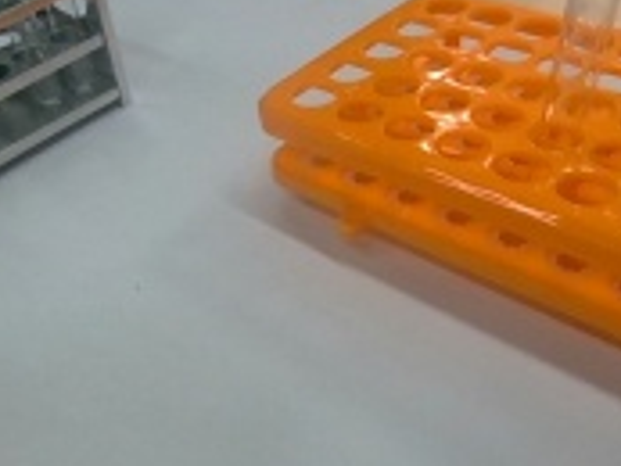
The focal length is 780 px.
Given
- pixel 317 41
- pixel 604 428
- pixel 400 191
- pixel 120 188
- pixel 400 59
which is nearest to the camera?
pixel 604 428

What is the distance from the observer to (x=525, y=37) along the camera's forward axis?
33.2 cm

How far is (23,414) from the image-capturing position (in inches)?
10.19

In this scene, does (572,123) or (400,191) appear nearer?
(572,123)

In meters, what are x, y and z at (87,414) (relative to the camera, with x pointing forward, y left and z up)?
(0.257, 0.076, -0.062)

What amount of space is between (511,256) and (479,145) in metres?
0.041

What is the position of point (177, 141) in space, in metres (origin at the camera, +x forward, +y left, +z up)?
(0.389, 0.066, 0.045)

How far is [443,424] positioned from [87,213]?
0.188m

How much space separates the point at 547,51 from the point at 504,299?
0.105 meters

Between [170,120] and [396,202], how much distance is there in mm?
158

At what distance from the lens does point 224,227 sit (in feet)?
1.088

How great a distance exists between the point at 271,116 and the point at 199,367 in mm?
103

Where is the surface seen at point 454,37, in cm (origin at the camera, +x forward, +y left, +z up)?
(34.5, -6.0, 8.2)

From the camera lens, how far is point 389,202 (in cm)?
29.8

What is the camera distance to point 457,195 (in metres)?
0.266

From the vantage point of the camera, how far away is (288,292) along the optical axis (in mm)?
298

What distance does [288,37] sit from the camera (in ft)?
1.532

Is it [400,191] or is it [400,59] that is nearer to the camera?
[400,191]

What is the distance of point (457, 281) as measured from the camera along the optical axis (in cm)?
29.6

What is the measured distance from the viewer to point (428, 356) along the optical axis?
26.8 centimetres

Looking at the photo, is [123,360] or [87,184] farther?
[87,184]

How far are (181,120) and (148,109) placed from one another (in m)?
0.024

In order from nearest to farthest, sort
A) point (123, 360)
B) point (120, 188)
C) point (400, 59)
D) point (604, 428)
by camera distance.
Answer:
point (604, 428) → point (123, 360) → point (400, 59) → point (120, 188)
